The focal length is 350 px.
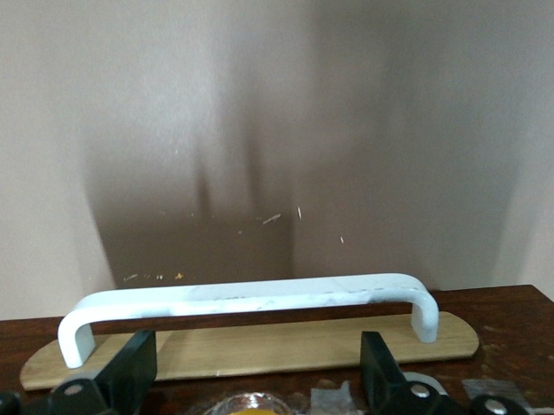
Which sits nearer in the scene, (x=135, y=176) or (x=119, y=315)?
(x=119, y=315)

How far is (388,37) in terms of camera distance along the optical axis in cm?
24.3

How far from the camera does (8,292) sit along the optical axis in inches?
12.50

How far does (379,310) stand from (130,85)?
0.755 ft

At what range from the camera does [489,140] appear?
0.906 ft

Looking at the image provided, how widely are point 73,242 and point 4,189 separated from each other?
0.07 metres

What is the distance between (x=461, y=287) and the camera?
335 mm

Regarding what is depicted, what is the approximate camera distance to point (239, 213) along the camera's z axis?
29.4cm

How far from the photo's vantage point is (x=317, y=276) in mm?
322

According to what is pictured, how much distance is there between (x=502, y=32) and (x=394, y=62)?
0.08 meters

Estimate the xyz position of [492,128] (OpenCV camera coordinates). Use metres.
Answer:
(0.172, -0.064, 0.272)

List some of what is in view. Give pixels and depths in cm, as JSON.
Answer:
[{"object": "handle", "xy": [250, 293], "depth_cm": 16.4}]

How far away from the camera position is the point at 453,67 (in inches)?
9.96

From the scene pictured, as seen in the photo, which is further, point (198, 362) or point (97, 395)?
point (198, 362)

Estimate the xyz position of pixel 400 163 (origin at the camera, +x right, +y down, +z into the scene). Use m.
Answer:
(0.102, -0.036, 0.281)

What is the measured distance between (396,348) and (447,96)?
0.19 metres

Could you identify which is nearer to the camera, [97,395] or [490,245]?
[97,395]

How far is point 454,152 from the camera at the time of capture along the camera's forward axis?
27.9cm
